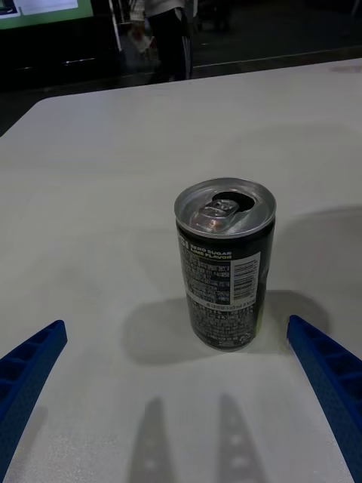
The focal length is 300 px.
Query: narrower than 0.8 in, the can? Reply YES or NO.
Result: NO
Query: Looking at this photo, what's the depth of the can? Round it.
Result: approximately 5 in
